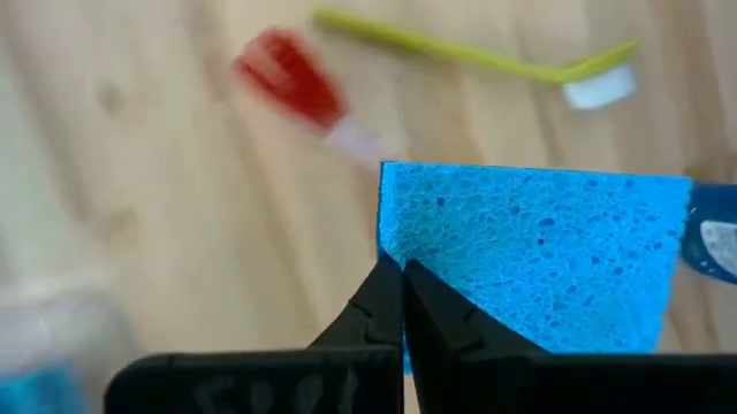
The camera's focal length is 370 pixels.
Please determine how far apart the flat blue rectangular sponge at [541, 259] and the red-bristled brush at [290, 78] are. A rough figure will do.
It comes to 6 in.

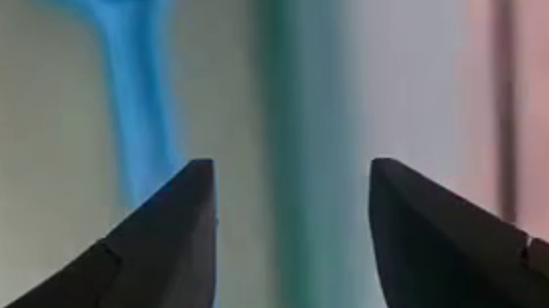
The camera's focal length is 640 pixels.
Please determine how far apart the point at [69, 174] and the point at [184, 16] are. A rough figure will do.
It comes to 2 in.

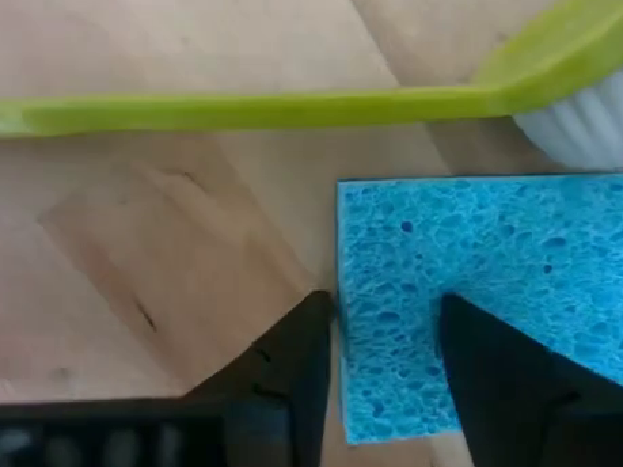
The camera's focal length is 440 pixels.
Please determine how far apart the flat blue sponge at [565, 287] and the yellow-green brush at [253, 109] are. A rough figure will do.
It comes to 3 in.

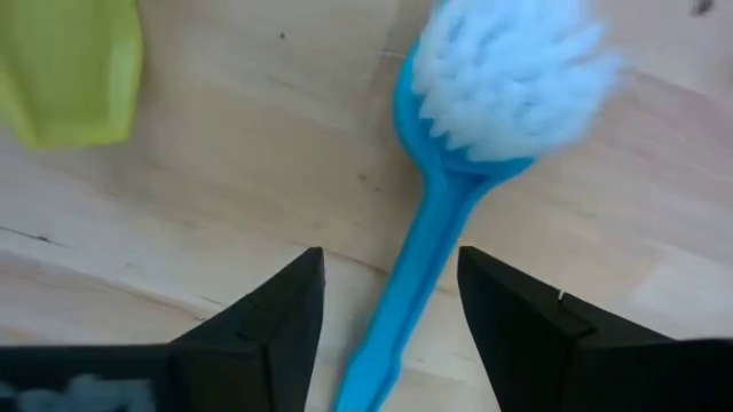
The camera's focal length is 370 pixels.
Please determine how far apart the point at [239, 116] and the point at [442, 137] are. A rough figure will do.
It comes to 2 in.

